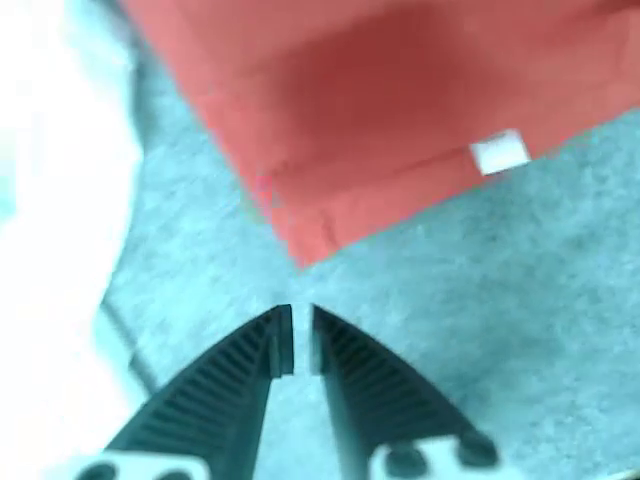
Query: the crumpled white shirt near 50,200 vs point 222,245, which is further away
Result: Point 222,245.
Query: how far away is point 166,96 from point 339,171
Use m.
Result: Approximately 0.073 meters.
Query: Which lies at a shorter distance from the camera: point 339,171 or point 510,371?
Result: Point 339,171.
